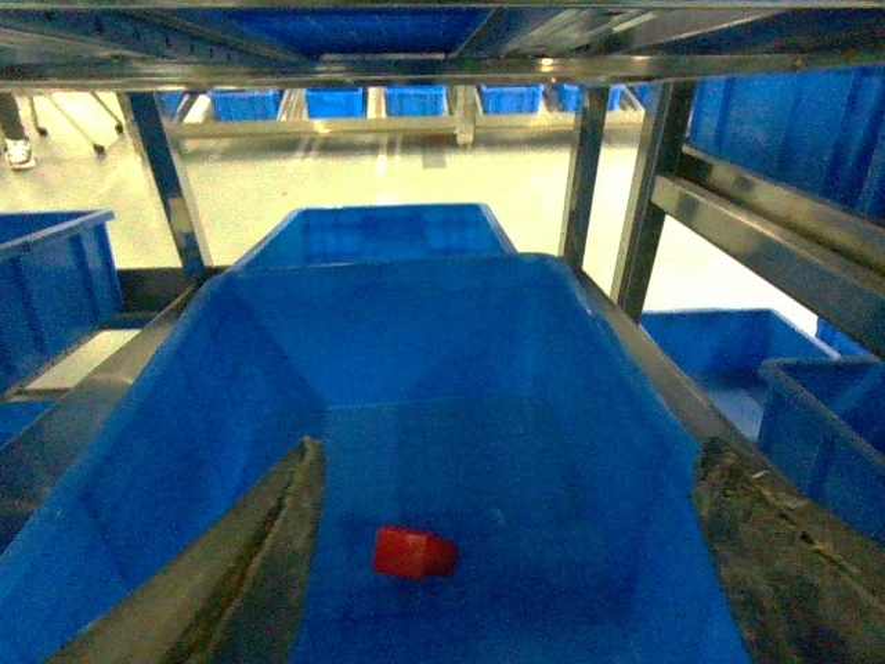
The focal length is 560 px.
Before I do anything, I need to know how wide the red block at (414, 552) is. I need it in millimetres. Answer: About 35 mm
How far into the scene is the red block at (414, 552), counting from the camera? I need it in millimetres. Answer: About 390 mm
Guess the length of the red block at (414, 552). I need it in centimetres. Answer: About 6.4 cm
